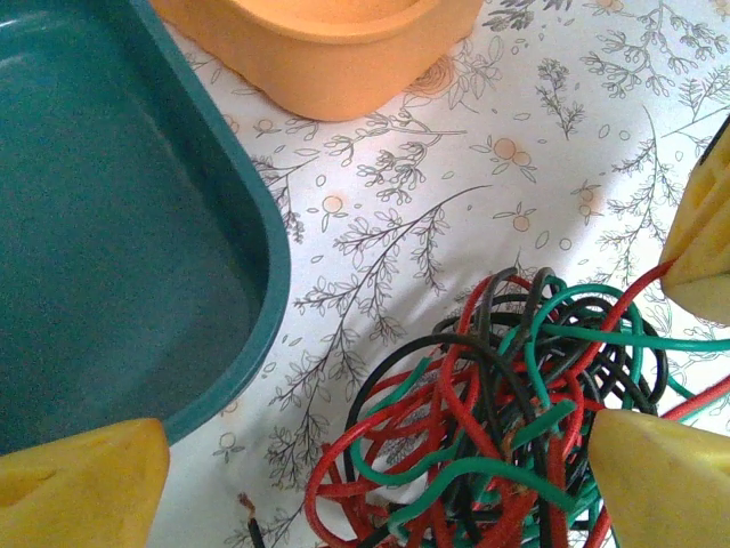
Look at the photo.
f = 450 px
If the photo were flipped horizontally, which side would the teal tray near [145, 250] be on, left or right?
1) right
2) left
1)
Would a small pan to the right move the teal tray near [145, 250] closer to the edge of the picture?
1) no
2) yes
2)
